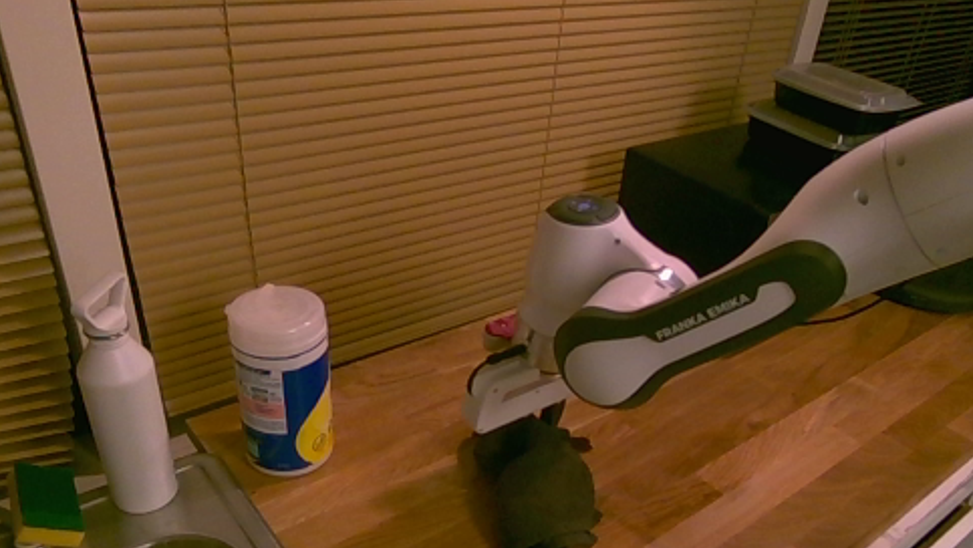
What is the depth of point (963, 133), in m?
0.538
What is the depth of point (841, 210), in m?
0.587
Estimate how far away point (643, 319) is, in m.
0.658
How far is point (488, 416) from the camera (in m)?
0.845
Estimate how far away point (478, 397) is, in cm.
83.4
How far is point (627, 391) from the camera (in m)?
0.686
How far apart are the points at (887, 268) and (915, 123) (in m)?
0.103
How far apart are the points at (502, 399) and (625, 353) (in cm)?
20.6
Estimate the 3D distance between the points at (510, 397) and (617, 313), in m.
0.207
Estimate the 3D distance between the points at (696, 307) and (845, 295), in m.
0.108
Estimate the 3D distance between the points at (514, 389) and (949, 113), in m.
0.462
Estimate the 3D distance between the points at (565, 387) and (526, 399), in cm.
5.4
